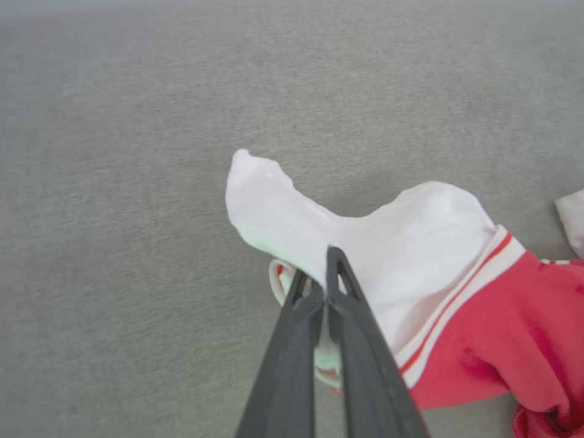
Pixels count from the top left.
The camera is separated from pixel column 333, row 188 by two hundred millimetres.
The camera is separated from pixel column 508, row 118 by two hundred twenty-five millimetres.
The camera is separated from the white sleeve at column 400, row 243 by one hundred thirty millimetres.
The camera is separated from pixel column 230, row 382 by one hundred seventy-nine millimetres.
